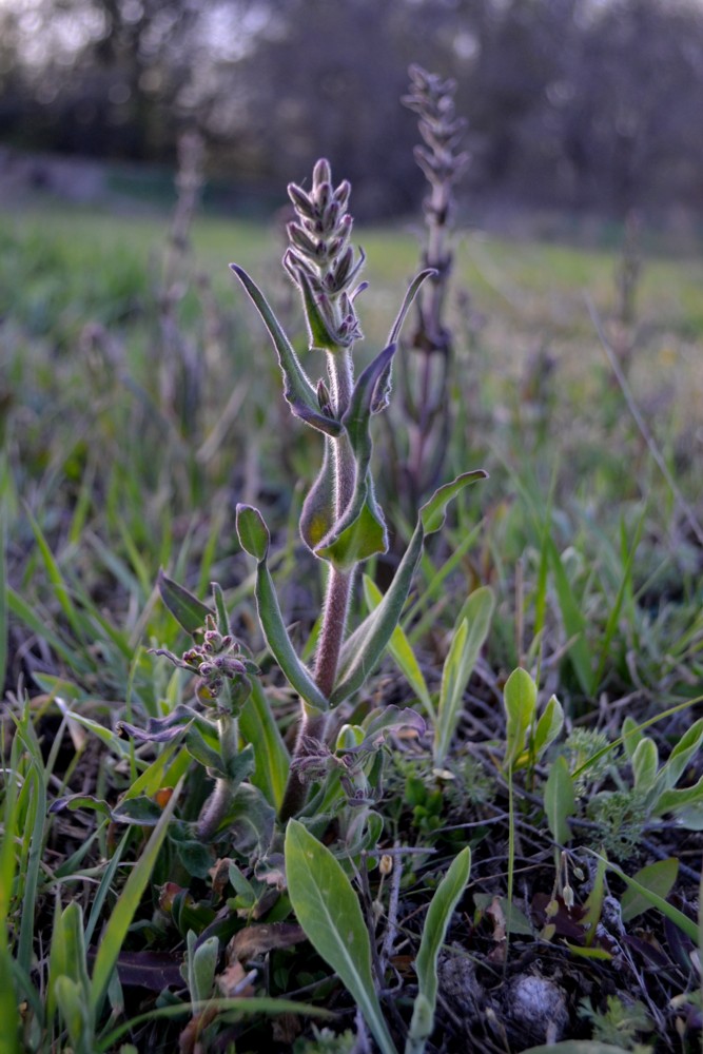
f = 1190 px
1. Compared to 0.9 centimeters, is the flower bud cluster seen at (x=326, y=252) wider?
yes
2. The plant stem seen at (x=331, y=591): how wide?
Around 0.8 centimeters across.
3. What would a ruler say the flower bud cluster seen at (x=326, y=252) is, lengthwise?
5.5 centimeters, roughly.
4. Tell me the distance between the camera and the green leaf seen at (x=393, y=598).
I'd say 38.3 centimeters.
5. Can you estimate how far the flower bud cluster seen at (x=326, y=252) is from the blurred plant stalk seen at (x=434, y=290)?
I'd say 28.6 centimeters.
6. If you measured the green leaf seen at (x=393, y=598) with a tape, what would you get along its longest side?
Probably 8.7 centimeters.
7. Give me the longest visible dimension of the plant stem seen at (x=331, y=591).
Approximately 15.4 centimeters.
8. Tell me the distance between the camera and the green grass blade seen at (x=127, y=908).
Close to 34.7 centimeters.
